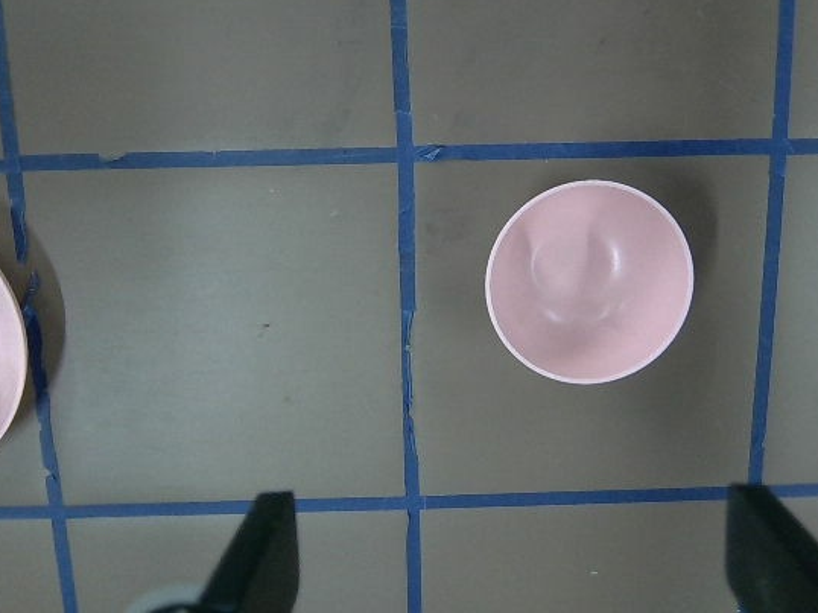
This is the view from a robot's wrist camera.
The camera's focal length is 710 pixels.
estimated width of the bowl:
4.7 inches.
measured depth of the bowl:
17.8 inches.
